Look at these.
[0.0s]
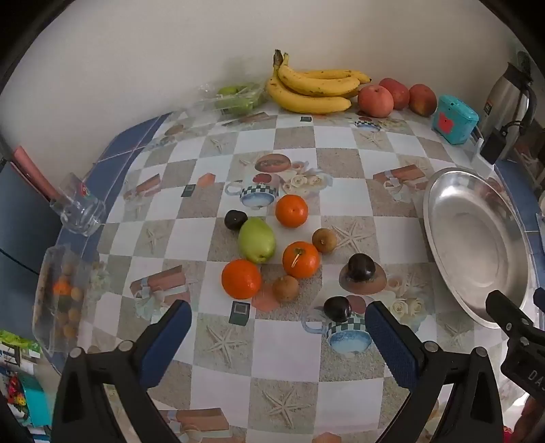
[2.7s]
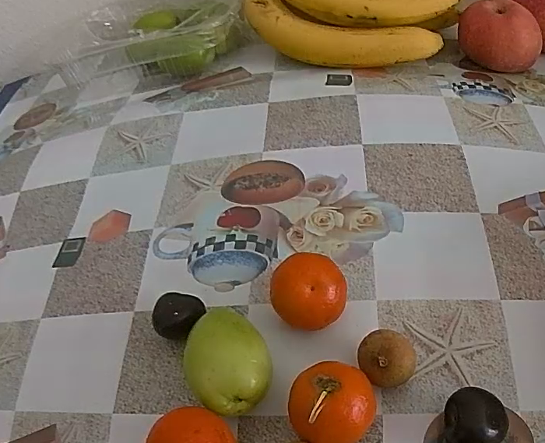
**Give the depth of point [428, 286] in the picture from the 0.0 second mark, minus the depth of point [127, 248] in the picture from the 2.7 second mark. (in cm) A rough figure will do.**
-11

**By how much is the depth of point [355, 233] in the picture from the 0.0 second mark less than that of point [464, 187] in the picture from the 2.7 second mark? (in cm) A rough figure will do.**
5

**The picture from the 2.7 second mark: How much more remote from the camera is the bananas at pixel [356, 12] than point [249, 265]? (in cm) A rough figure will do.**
11

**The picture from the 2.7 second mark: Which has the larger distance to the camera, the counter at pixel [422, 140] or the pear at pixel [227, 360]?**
counter

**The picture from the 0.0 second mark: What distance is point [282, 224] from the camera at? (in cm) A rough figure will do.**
24

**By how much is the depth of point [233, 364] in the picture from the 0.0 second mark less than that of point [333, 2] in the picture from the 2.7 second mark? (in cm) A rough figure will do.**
19

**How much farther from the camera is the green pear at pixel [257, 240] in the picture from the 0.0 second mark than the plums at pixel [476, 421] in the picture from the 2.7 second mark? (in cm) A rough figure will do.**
4

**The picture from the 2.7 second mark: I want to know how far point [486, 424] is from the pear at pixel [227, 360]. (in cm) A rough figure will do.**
11

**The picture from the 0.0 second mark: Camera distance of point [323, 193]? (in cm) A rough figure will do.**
27

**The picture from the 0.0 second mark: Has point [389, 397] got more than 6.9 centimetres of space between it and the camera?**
yes

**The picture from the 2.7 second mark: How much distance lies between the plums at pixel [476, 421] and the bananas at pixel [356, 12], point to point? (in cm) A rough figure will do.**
33

